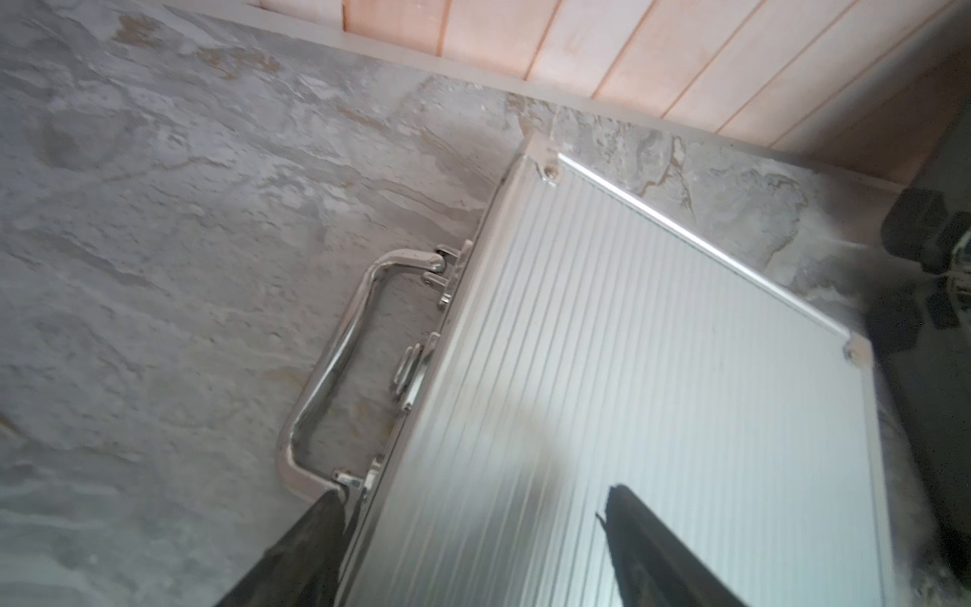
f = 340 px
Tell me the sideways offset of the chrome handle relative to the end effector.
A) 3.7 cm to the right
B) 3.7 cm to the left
B
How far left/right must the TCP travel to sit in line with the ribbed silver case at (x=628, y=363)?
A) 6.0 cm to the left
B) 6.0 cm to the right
B
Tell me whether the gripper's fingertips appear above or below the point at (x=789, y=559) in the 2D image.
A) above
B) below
A
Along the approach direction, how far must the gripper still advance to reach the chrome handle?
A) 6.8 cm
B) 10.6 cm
B
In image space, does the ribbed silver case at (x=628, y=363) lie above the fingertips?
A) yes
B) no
A
